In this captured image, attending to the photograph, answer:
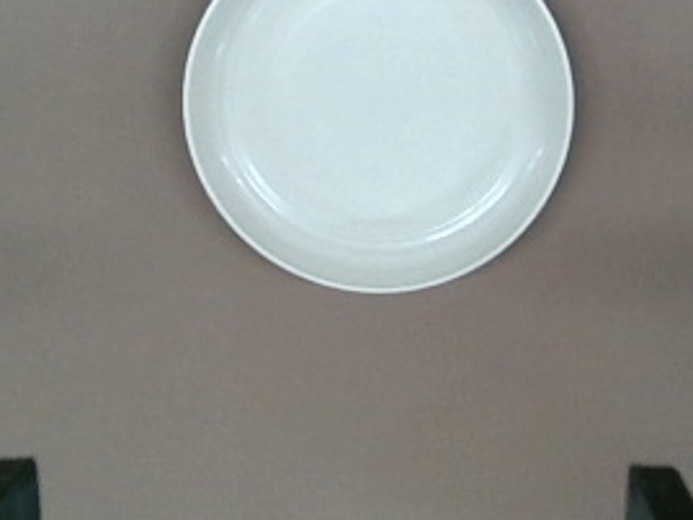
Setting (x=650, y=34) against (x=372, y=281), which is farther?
(x=372, y=281)

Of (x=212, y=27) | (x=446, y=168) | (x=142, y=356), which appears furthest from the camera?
(x=142, y=356)

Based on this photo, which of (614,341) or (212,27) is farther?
(614,341)

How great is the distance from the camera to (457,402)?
0.58 m

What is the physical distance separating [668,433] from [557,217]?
0.15 metres

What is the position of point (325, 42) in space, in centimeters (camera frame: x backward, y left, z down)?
(-51.0, 1.1, -11.3)

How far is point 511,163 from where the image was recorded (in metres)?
0.52

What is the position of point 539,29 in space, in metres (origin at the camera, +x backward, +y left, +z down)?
(-0.485, -0.097, -0.115)

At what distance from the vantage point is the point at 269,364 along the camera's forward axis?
58.6 centimetres

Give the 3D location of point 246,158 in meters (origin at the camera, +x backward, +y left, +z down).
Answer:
(-0.534, 0.053, -0.055)

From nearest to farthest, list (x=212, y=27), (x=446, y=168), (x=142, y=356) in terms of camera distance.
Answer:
(x=212, y=27), (x=446, y=168), (x=142, y=356)

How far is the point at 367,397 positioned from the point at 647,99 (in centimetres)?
23.1

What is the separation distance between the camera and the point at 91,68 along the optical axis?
529mm

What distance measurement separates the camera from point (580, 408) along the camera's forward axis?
1.900ft

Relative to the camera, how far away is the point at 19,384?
0.60 metres

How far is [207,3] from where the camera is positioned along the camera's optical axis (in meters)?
0.51

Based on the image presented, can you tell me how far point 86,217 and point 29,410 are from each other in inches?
4.99

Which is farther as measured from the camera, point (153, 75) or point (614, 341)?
point (614, 341)

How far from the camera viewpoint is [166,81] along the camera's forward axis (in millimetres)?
529

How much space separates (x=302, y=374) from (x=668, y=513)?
0.46 meters

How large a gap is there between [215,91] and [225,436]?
208 millimetres

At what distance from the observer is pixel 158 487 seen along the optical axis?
621 mm

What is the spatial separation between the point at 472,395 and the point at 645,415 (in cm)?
10.0
